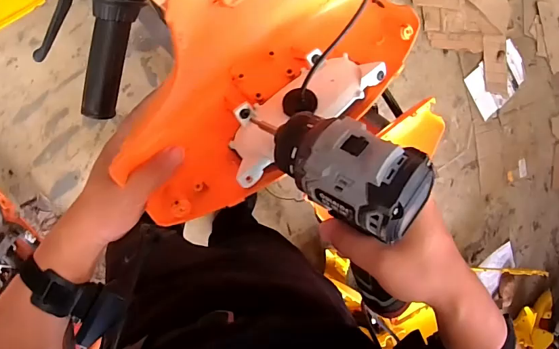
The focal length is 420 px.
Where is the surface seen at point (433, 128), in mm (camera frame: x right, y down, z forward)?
(292, -87, 744)

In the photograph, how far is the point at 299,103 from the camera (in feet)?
1.126

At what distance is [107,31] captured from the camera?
336 mm

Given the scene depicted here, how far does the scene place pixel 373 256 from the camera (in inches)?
11.43

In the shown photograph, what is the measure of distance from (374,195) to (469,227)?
1.595 m

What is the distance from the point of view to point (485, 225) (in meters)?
1.677

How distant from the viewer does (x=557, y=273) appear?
74.12 inches

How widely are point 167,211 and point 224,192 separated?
0.163 feet

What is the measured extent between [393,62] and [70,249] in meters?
0.327

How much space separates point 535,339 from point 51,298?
2196 millimetres

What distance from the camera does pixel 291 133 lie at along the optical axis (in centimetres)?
28.3

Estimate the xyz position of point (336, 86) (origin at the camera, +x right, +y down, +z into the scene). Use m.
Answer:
(0.049, -0.074, 0.344)

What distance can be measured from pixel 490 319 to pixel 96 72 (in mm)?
407

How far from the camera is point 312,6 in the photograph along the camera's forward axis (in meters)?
0.361

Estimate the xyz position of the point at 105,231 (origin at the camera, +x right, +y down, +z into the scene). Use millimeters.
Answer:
(-145, 48, 325)

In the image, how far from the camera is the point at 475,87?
5.107ft

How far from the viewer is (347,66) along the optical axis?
35.4cm

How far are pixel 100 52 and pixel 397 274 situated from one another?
315 mm
